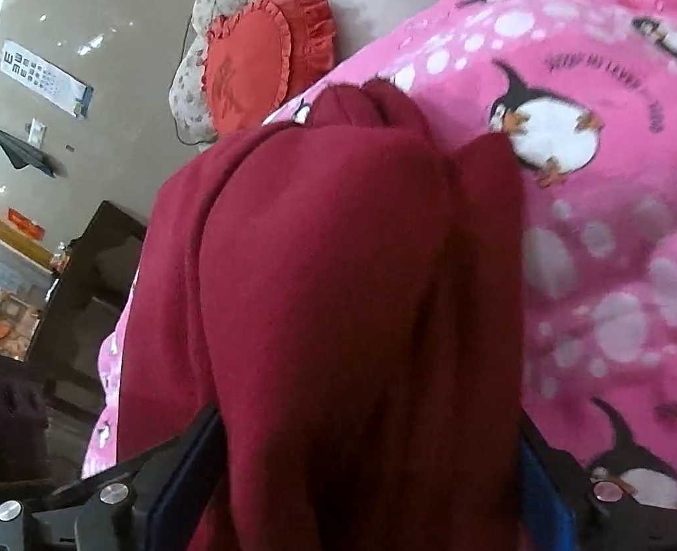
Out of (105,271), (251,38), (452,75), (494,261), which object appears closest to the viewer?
(494,261)

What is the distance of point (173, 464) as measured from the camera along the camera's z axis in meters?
0.080

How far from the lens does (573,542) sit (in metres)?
0.057

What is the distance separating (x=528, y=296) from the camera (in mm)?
125

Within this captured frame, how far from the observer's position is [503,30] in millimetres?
140

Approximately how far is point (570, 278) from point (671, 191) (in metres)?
0.044

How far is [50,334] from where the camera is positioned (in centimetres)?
142.2

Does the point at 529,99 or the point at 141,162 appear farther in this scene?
the point at 141,162

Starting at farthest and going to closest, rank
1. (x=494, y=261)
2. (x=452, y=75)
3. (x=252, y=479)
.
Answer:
(x=452, y=75) → (x=494, y=261) → (x=252, y=479)

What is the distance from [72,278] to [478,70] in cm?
190.7

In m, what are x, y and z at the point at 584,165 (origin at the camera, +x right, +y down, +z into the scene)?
(0.076, -0.035, 0.107)

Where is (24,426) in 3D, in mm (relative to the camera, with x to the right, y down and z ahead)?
(-182, 81, 170)

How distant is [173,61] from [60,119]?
675mm

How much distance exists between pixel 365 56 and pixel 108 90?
1.451 metres

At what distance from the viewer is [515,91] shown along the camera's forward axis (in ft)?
0.429

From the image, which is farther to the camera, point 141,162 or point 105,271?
point 105,271

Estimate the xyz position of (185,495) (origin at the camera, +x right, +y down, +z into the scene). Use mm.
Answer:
(-35, 48, 77)

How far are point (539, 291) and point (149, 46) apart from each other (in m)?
1.459

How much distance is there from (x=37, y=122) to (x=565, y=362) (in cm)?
205.9

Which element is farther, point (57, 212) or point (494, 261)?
point (57, 212)

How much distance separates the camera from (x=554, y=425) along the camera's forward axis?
0.105m

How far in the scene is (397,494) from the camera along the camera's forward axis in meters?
0.090

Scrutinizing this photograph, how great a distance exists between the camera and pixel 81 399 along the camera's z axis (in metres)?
2.013
